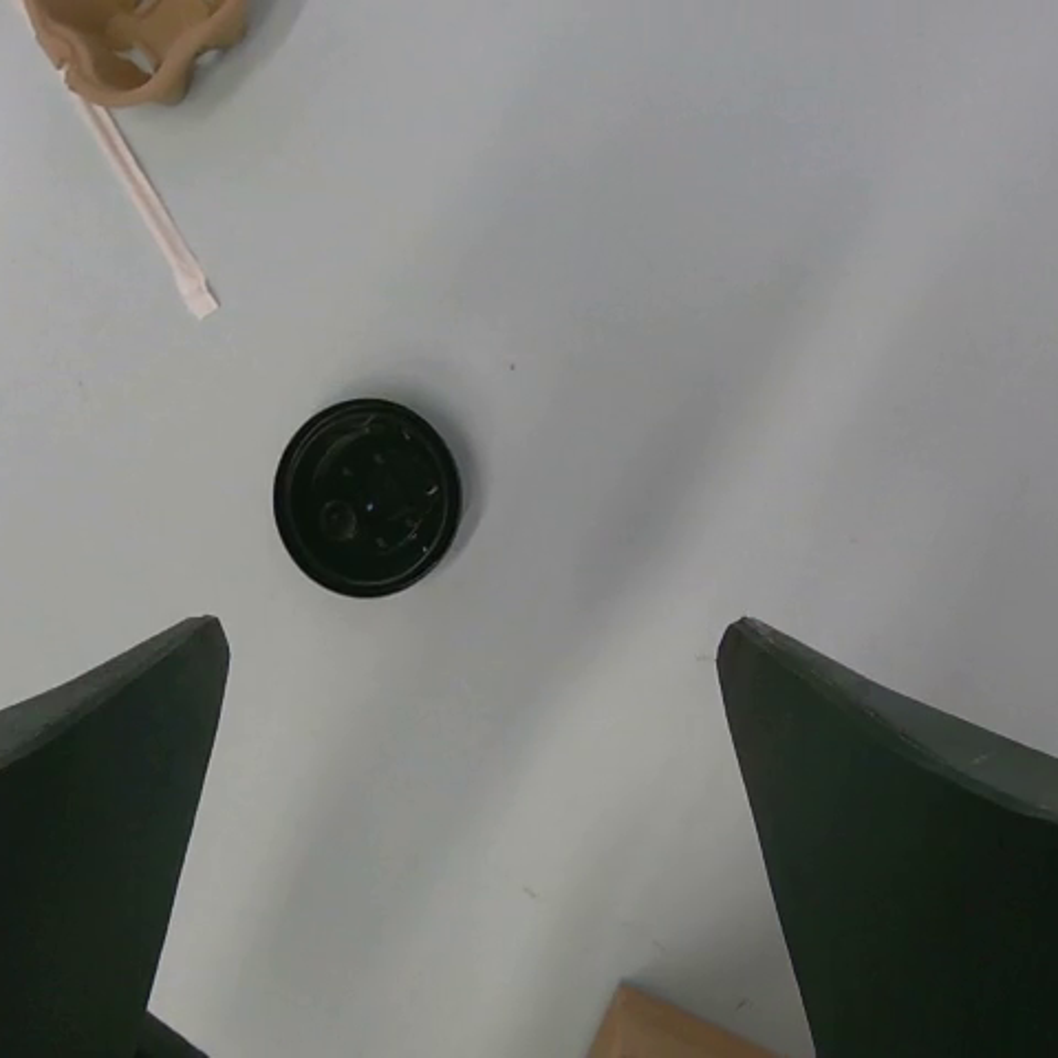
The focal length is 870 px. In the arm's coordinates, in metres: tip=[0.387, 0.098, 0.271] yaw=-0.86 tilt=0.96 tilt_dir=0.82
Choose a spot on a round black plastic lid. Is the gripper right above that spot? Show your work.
Round black plastic lid: pixel (366, 501)
Going straight down, the gripper lands at: (568, 603)
Gap right in the image ≈ -0.093 m
Gap up in the image ≈ 0.048 m
Image right, in the arm's axes = (cos(yaw), sin(yaw)) = (cos(-0.86), sin(-0.86)) = (0.652, -0.758)
Image up, in the arm's axes = (-sin(yaw), cos(yaw)) = (0.758, 0.652)
Move = gap right × image right + gap up × image up = -0.093 × (0.652, -0.758) + 0.048 × (0.758, 0.652) = (-0.024, 0.102) m
Goal = tip + move = (0.387, 0.098) + (-0.024, 0.102) = (0.363, 0.200) m
Length of the move = √((-0.024)² + 0.102²) = 0.105 m
Lined up (within 0.02 m)? 0.105 ≥ 0.02, so no
